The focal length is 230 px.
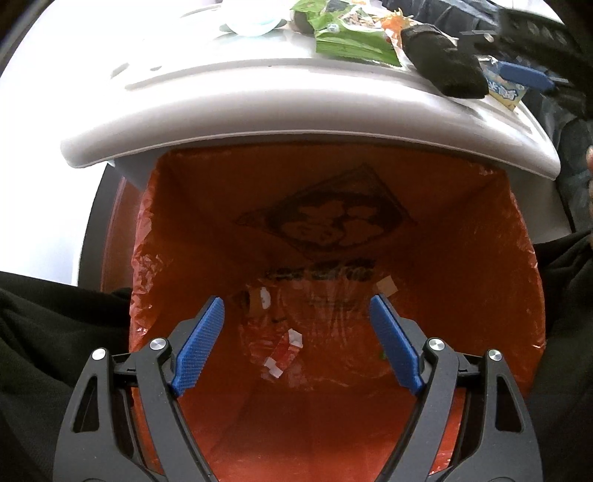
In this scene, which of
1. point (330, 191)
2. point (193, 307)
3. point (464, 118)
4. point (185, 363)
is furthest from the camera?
point (330, 191)

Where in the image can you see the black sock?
[441,59]

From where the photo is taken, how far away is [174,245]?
0.154 m

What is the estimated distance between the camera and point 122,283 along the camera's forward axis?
1.320ft

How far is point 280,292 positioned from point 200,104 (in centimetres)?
31.9

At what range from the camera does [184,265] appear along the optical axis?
165 millimetres

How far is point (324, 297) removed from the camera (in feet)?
1.257

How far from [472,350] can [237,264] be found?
1.117 ft

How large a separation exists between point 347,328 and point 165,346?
349 mm

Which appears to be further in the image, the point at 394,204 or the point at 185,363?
the point at 394,204

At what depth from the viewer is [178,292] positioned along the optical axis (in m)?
0.150

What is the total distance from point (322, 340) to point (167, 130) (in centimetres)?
36.3

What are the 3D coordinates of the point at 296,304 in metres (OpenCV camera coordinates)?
(-0.004, 0.105, 0.375)

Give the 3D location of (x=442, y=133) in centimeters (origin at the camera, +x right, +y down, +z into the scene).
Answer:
(9.7, -7.4, 12.0)

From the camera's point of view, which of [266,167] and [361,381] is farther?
[361,381]

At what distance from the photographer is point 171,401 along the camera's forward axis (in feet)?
0.150

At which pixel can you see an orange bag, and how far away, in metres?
[493, 260], 0.191 metres

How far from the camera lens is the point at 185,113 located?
0.102m

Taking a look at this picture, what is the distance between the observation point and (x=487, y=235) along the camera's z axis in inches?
7.84
